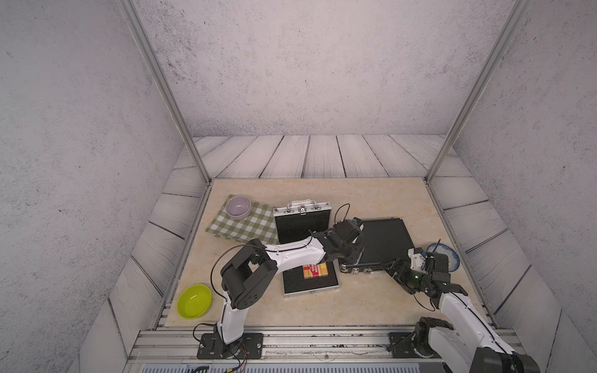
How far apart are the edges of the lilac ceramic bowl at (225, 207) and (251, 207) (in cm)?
12.2
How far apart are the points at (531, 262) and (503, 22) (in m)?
0.762
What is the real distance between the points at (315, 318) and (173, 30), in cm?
106.9
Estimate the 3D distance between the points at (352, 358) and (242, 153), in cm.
94.9
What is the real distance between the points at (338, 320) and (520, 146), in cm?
81.2
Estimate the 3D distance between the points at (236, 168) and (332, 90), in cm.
62.0
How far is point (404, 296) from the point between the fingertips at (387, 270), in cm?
10.1
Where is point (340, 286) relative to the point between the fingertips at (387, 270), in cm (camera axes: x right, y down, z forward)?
-17.1, 5.6, -0.1
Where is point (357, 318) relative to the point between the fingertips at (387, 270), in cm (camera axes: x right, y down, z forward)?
-12.5, 14.1, -6.5
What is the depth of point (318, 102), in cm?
96.2
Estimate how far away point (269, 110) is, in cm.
98.5
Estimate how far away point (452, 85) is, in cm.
90.5
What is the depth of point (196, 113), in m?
0.988
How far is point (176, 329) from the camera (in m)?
0.802
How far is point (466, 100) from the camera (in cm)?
93.8
